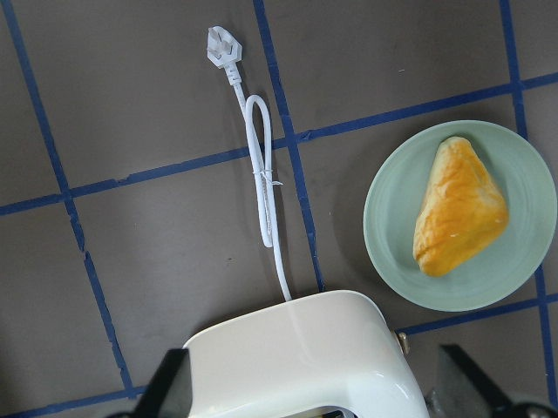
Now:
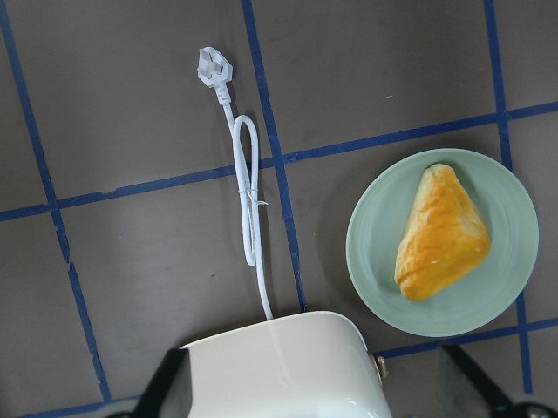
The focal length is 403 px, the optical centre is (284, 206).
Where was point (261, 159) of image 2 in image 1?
[274, 139]
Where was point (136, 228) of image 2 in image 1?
[150, 214]
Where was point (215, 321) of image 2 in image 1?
[234, 305]
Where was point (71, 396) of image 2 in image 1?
[93, 385]
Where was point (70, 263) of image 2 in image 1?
[85, 252]
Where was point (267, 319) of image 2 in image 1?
[285, 300]
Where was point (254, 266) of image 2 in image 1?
[271, 248]
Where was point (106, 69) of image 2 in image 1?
[114, 54]
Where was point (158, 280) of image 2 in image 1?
[174, 266]
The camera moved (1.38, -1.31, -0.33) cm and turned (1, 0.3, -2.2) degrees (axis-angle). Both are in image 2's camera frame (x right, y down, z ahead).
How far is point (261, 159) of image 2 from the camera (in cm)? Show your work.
Match in image 1: (274, 139)
Lens distortion: small
Without the rotation = (274, 139) rotated by (-1, -0.3, 2.2) degrees = (274, 146)
Parallax in x = 274 - 261 = 13 px
Pixels from centre = 274 - 284 = -10 px
Depth = (focal length * move right - pixels from centre * move ahead) / parallax = (403 * 1.38 - (-10) * (-0.33)) / 13 = (556.14 - 3.3) / 13 = 552.84 / 13 = 42.5 cm
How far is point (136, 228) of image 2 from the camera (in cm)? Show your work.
Match in image 1: (150, 214)
Lens distortion: small
Without the rotation = (150, 214) rotated by (-1, -0.3, 2.2) degrees = (147, 216)
Parallax in y = 216 - 228 = -12 px
Pixels from centre = 216 - 206 = 10 px
Depth = (focal length * move down - pixels from centre * move ahead) / parallax = (403 * (-1.31) - 10 * (-0.33)) / (-12) = (-527.93 - (-3.3)) / (-12) = -524.63 / (-12) = 43.7 cm
